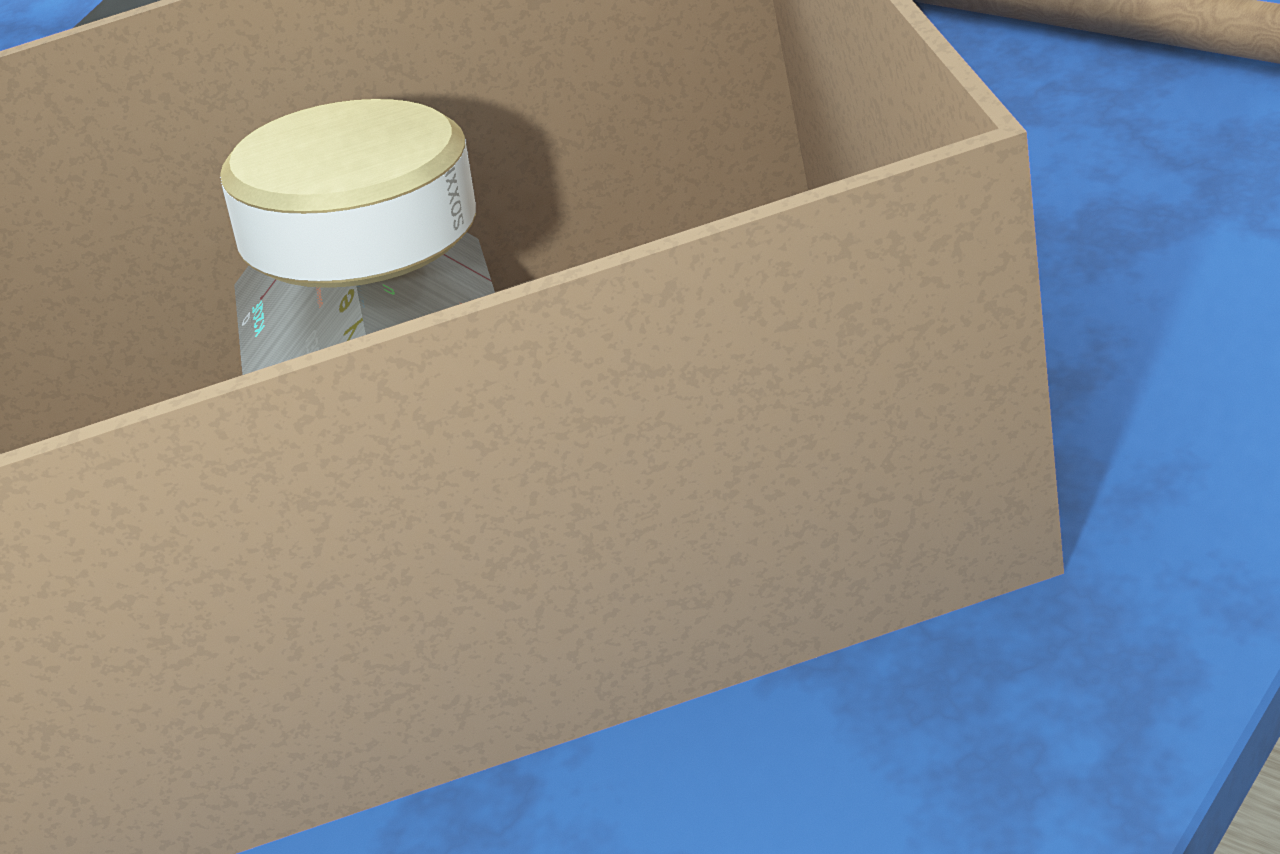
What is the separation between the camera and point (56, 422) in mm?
734

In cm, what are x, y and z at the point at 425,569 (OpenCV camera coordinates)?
(-6.2, 4.1, 49.3)

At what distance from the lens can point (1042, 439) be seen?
51.9cm

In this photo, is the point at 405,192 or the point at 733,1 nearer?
the point at 405,192

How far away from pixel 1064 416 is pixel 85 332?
0.40m

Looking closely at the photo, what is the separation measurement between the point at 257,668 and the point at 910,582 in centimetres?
20.4

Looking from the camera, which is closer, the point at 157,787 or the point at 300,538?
the point at 300,538

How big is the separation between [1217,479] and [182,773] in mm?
349

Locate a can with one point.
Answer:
[349, 192]

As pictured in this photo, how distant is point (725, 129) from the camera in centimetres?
72.4

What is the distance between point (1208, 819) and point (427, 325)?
0.856 feet

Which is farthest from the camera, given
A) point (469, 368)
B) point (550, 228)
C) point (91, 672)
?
point (550, 228)

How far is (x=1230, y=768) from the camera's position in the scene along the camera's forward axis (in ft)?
1.61

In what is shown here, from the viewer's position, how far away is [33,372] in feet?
2.35

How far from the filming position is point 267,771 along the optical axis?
1.731 ft

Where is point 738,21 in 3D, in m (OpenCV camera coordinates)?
(0.040, -0.165, 0.695)

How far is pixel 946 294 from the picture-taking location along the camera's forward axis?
47.7 cm

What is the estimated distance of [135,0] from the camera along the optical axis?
1055 mm
